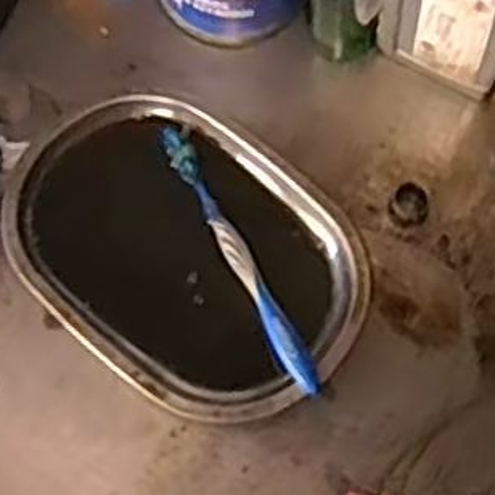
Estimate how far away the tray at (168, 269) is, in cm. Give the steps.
Endpoints: (37, 143), (331, 378)
Actual span ≈ 22.0 cm
Span in the image = √((331 - 37)² + (378 - 143)²) = 376 px
Focal length ≈ 1010 px
Distance = focal length × actual span / span in the image = 1010 × 22.0 / 376 = 59.1 cm
